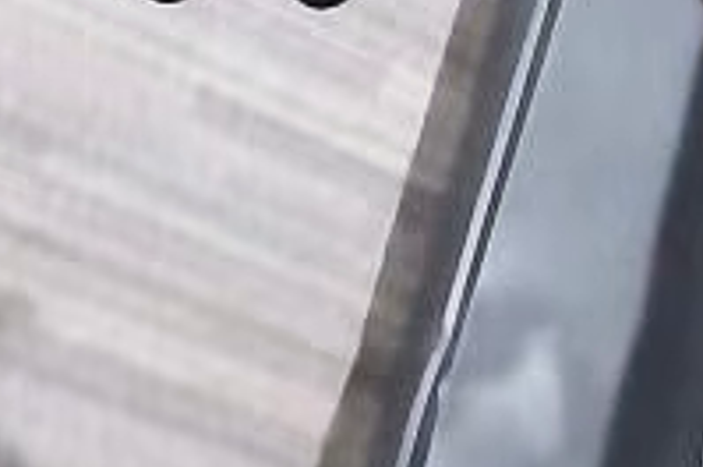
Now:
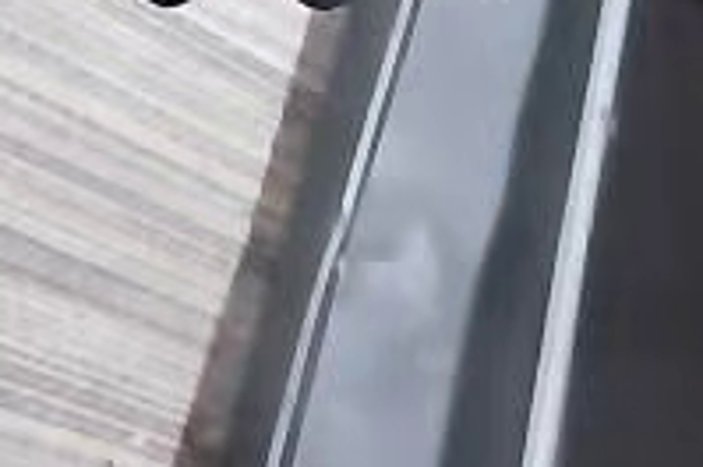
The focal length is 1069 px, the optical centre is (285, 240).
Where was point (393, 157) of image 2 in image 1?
[497, 259]
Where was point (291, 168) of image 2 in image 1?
[408, 274]
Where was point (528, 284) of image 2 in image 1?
[672, 400]
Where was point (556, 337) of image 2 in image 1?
out of view
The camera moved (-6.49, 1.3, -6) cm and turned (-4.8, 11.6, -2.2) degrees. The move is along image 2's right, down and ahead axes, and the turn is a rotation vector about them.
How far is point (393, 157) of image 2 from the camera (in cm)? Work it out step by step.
In image 1: (497, 259)
Lens distortion: small
Corrected for the turn = (497, 259) rotated by (4.8, -11.6, 2.2) degrees = (279, 173)
Parallax in x = 279 - 393 = -114 px
Pixels from centre = 279 - 285 = -6 px
Depth = (focal length * move right - pixels from centre * move ahead) / parallax = (1069 * (-6.49) - (-6) * (-6)) / (-114) = (-6937.81 - 36) / (-114) = -6973.81 / (-114) = 61.2 cm
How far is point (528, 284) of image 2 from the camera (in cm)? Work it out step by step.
In image 1: (672, 400)
Lens distortion: small
Corrected for the turn = (672, 400) rotated by (4.8, -11.6, 2.2) degrees = (434, 313)
Parallax in x = 434 - 528 = -94 px
Pixels from centre = 434 - 285 = 149 px
Depth = (focal length * move right - pixels from centre * move ahead) / parallax = (1069 * (-6.49) - 149 * (-6)) / (-94) = (-6937.81 - (-894)) / (-94) = -6043.81 / (-94) = 64.3 cm
